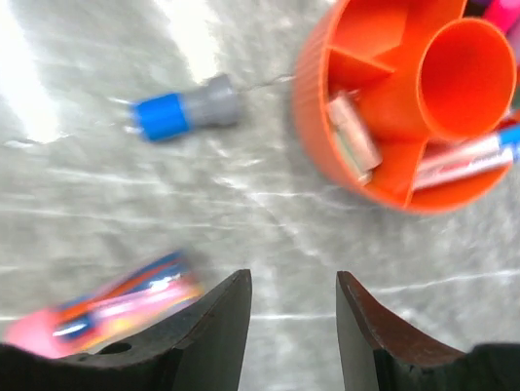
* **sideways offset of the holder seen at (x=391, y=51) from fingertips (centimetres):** right by 5.6
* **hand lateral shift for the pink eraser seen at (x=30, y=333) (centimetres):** left by 17.0
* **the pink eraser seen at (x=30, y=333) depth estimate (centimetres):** 24.1
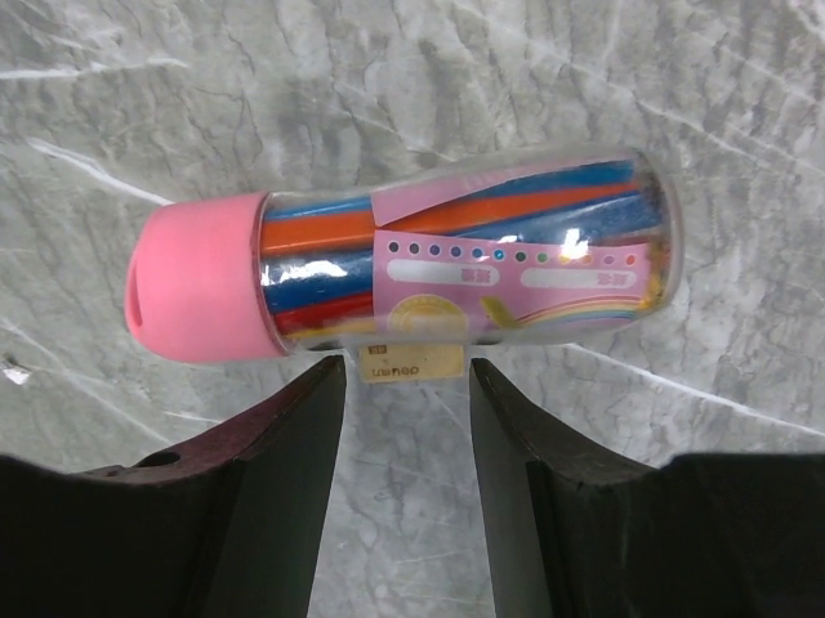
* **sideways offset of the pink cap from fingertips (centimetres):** left by 4.6
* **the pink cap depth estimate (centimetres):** 11.5
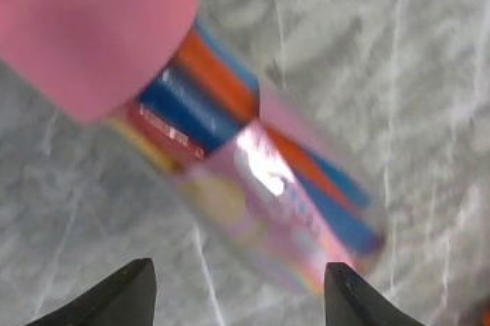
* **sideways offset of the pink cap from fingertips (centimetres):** left by 2.6
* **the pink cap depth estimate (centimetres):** 11.0
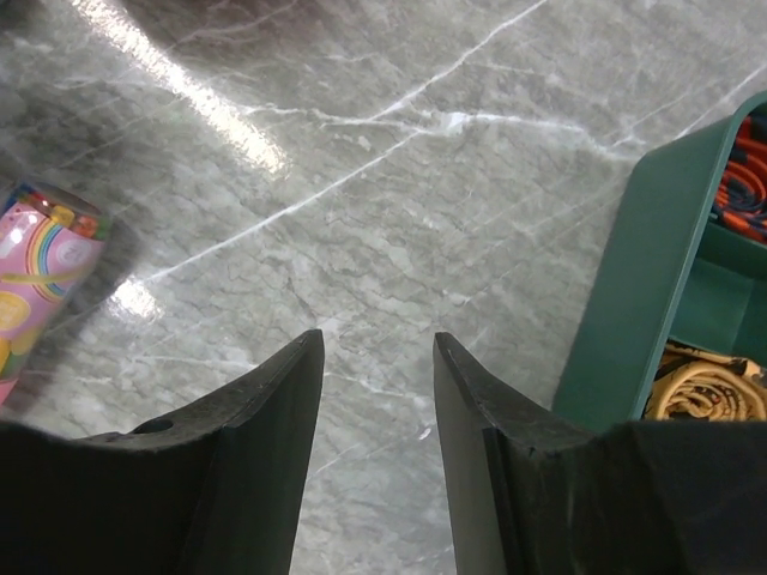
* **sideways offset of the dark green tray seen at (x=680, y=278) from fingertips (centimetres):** right by 13.3
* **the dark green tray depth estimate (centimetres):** 20.9
